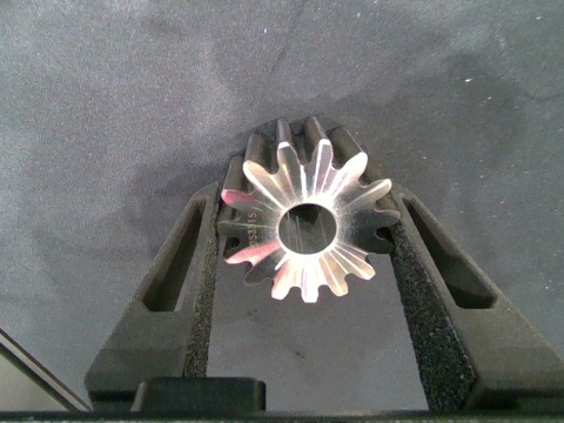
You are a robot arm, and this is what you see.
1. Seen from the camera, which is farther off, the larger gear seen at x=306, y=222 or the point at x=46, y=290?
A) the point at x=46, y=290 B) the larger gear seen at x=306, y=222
A
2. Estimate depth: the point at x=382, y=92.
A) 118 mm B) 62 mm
A
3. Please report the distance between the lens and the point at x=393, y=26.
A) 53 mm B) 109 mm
B
